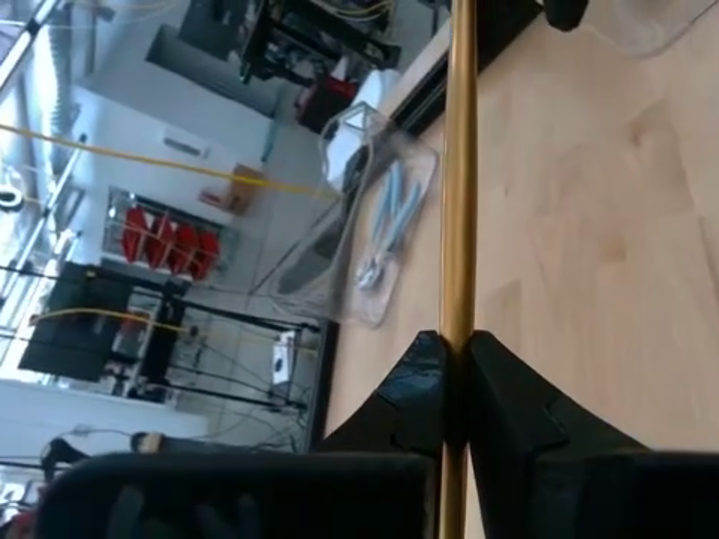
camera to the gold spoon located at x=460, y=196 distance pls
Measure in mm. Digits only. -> 108
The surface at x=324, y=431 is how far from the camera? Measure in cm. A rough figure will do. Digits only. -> 63
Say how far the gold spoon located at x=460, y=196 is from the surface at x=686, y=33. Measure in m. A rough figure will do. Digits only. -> 0.31
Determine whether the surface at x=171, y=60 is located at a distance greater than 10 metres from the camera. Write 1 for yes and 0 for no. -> 0
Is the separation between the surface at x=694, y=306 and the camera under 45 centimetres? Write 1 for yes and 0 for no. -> 1
